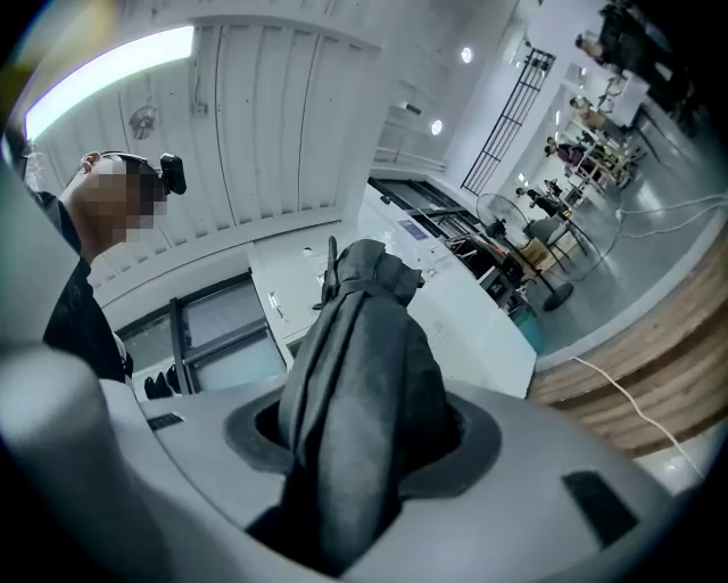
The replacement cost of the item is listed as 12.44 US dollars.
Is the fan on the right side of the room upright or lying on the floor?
Upright on its stand

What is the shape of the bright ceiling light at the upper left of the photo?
A long, slightly curved strip

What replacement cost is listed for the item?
The listed replacement cost is 12.44 US dollars.

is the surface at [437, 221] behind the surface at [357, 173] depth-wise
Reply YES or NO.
YES.

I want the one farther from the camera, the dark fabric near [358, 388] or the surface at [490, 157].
Of the dark fabric near [358, 388] and the surface at [490, 157], the one with the larger depth is the surface at [490, 157].

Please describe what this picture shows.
The picture shows a fisheye view of a bright indoor workspace, with dark fabric in the foreground, a person wearing a head-mounted device on the left, and several people, tables and a standing fan in the background on the right.

